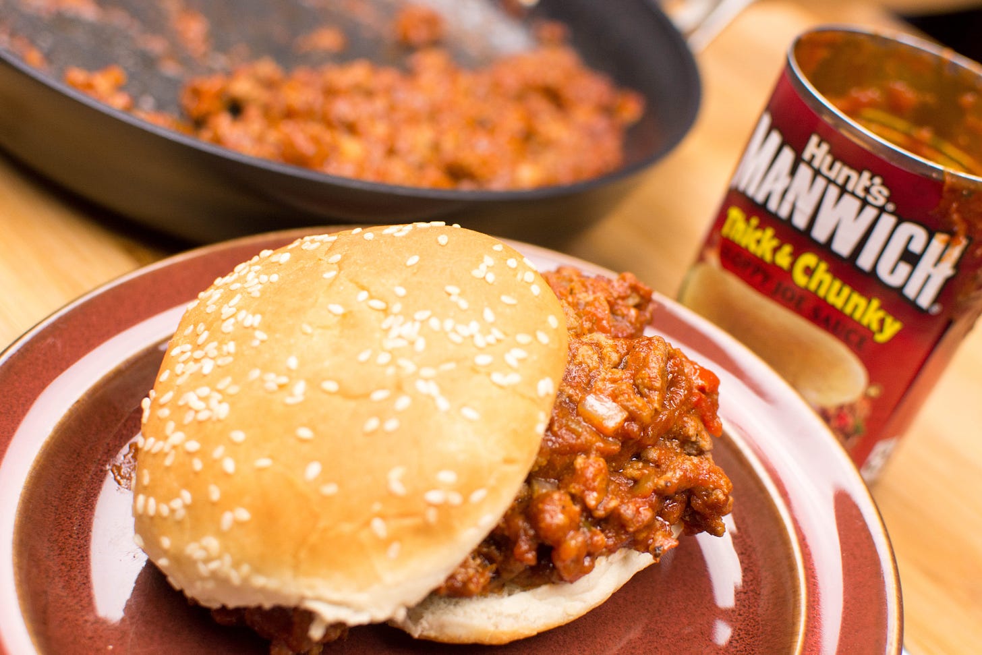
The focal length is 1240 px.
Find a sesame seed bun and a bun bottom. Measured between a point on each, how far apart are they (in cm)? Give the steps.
Sesame seed bun: at (346, 418), depth: about 25.4 cm
Bun bottom: at (519, 606), depth: about 27.4 cm
Offset in the image plane: about 5.6 cm
Depth offset = 27.4 - 25.4 = 2.0 cm
Distance = sqrt(offset in the image plane^2 + depth offset^2) = sqrt(5.6^2 + 2.0^2) = 5.9 cm
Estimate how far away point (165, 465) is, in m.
0.261
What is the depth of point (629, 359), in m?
0.290
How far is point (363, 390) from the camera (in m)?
0.257
